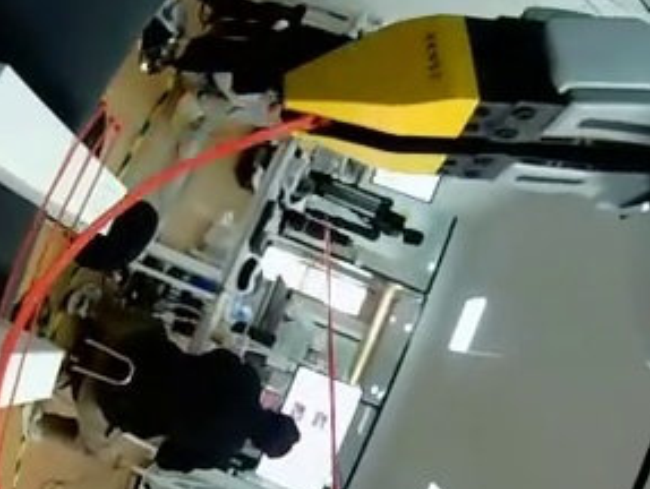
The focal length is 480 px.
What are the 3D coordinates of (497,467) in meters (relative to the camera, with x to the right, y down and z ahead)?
(1.176, 1.483, 2.828)

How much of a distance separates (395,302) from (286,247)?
5.325 ft

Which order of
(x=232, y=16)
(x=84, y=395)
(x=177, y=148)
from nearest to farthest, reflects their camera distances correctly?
(x=84, y=395), (x=232, y=16), (x=177, y=148)

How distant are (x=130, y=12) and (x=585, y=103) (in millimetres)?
619

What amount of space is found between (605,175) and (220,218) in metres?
4.13

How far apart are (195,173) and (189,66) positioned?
1.50m

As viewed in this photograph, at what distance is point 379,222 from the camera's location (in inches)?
170.42

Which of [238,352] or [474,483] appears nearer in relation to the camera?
[238,352]

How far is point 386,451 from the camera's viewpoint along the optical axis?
17.827 ft

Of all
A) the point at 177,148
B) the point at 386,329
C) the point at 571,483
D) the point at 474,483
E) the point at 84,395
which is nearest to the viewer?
the point at 84,395

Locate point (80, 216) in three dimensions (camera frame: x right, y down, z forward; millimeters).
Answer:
(-256, -37, 456)

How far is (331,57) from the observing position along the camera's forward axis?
0.12 m

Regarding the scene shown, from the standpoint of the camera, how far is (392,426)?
5.73 metres

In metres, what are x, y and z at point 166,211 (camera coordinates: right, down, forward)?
(-1.004, -0.227, 2.927)

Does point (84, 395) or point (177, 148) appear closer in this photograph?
point (84, 395)

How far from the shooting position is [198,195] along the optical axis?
3404mm

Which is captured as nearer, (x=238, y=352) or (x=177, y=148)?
(x=238, y=352)

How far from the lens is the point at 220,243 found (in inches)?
155.91

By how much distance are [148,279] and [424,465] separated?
3.06m

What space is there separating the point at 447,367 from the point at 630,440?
3239 mm

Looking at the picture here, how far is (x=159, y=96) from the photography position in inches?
87.62

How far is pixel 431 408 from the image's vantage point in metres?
4.72

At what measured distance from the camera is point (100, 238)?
110.2 centimetres
